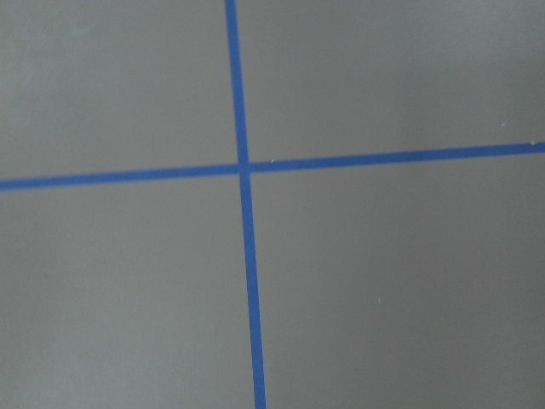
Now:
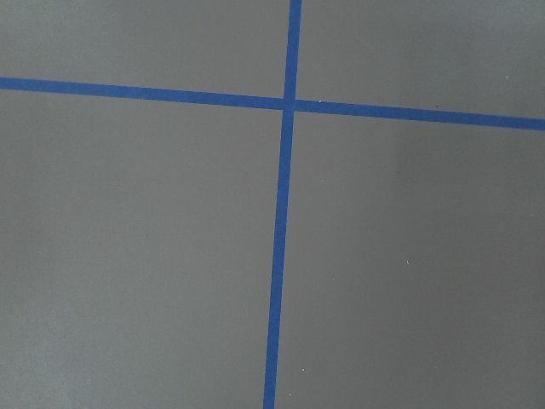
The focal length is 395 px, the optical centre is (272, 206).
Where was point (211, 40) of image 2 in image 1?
[165, 120]
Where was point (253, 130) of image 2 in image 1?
[214, 196]
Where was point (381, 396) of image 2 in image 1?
out of view
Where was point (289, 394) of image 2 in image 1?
out of view
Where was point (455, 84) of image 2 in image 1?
[397, 126]
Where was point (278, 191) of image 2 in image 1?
[245, 249]
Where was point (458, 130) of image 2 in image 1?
[408, 168]
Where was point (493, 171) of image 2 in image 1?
[449, 202]
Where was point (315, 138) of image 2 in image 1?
[273, 195]
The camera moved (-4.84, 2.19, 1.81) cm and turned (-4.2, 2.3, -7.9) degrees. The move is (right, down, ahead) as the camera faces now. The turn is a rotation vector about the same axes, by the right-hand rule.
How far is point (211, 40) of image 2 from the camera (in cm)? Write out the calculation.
Same point in image 1: (165, 120)
Lens distortion: small
With the camera's turn undone = (165, 120) rotated by (4.2, -2.3, 7.9) degrees = (161, 72)
Shift in x = 161 - 211 = -50 px
Pixels from centre = 161 - 272 = -111 px
Depth = (focal length · move right - pixels from centre · move ahead) / shift = (395 · (-4.84) - (-111) · 1.81) / (-50) = (-1911.8 - (-200.91)) / (-50) = -1710.89 / (-50) = 34.2 cm
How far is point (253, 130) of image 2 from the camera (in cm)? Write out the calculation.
Same point in image 1: (214, 196)
Lens distortion: small
With the camera's turn undone = (214, 196) rotated by (4.2, -2.3, 7.9) degrees = (201, 158)
Shift in x = 201 - 253 = -52 px
Pixels from centre = 201 - 272 = -71 px
Depth = (focal length · move right - pixels from centre · move ahead) / shift = (395 · (-4.84) - (-71) · 1.81) / (-52) = (-1911.8 - (-128.51)) / (-52) = -1783.29 / (-52) = 34.3 cm
